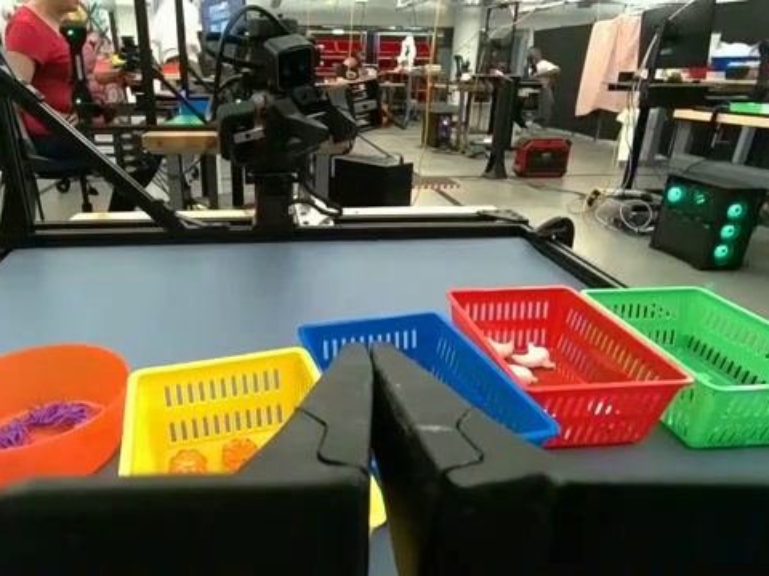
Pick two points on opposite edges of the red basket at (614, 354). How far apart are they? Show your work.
Physical size ~ 16.3 cm
Edges: (473, 289), (646, 434)
Apparent size = sqrt((646 - 473)**2 + (434 - 289)**2) = 226 px
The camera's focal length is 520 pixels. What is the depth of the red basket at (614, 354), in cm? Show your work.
Depth = focal length * physical size / apparent size = 520 * 16.3 / 226 = 37.5 cm
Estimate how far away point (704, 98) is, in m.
3.617
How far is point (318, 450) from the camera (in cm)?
6.4
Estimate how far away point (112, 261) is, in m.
0.689
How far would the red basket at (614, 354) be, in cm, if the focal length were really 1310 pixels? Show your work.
Depth = focal length * physical size / apparent size = 1310 * 16.3 / 226 = 94.5 cm
